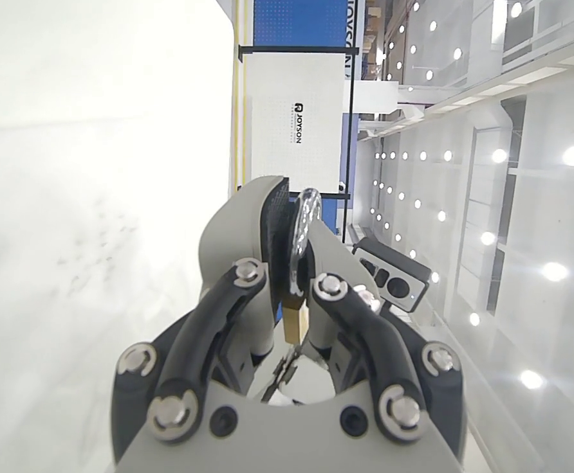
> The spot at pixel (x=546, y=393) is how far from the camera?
About 651 centimeters.
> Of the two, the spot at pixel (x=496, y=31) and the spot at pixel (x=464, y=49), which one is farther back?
I'd go with the spot at pixel (x=464, y=49).
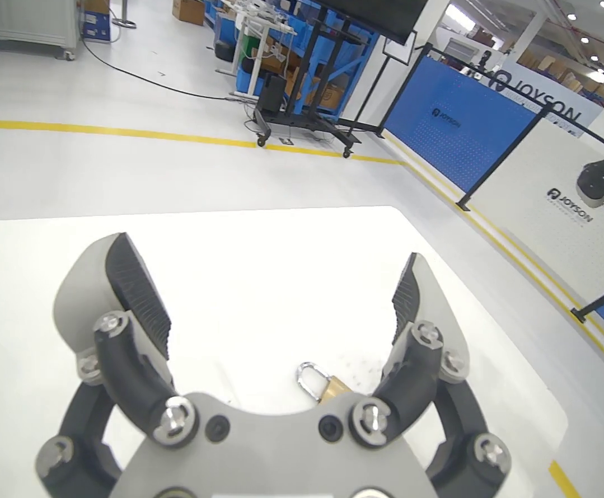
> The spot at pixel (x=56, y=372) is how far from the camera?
About 24 centimeters.
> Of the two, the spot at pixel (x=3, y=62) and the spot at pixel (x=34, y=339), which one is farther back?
I'd go with the spot at pixel (x=3, y=62).
